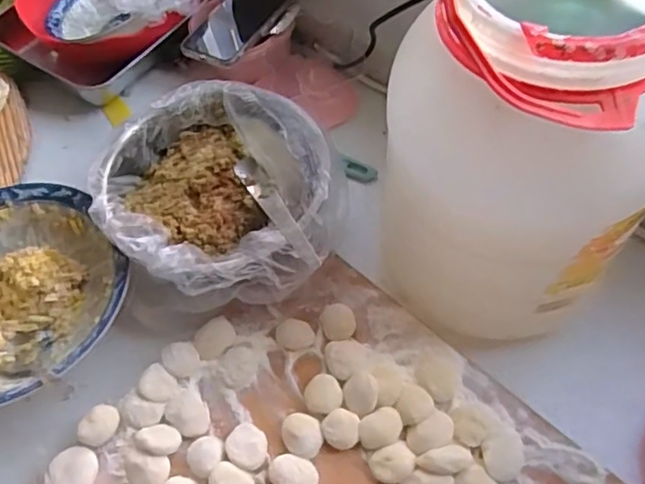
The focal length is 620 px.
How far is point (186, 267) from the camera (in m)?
0.522
